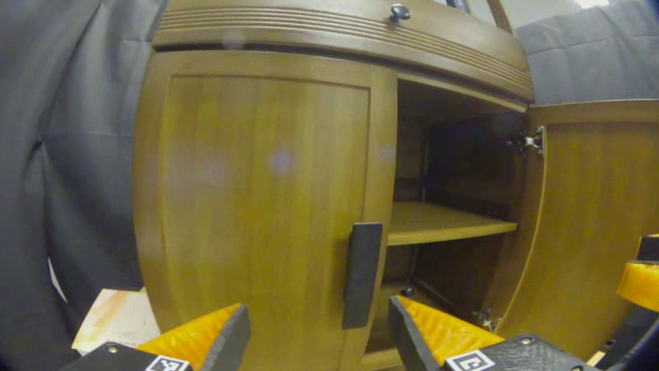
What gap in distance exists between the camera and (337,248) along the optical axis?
0.987 ft

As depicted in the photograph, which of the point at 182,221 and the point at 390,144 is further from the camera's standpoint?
the point at 390,144

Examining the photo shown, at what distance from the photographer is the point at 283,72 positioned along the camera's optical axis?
0.26 metres

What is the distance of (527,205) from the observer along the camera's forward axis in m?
0.36

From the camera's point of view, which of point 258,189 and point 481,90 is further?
point 481,90

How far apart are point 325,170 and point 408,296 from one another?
0.53m

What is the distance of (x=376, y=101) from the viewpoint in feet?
0.94

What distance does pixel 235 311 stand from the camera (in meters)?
0.13

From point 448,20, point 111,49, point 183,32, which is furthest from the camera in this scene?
point 111,49

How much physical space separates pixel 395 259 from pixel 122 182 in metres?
0.86

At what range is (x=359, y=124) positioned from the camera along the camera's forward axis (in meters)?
0.29

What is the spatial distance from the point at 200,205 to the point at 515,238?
495 mm

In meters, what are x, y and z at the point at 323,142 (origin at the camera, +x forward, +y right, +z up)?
(0.280, -0.006, 0.053)

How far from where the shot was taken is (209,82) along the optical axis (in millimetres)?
239

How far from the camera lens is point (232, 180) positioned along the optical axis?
10.31 inches

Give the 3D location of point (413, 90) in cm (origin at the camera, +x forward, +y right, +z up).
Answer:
(33.6, 12.0, 15.0)

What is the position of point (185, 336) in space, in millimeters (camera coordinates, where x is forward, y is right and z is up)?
(94, -68, -84)

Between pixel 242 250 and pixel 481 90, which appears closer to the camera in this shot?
pixel 242 250

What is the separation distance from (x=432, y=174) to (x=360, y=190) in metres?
0.42

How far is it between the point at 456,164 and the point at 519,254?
10.87 inches

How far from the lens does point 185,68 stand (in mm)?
228

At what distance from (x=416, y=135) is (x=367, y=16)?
44.9 cm

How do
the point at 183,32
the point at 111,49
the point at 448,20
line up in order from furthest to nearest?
the point at 111,49 → the point at 448,20 → the point at 183,32
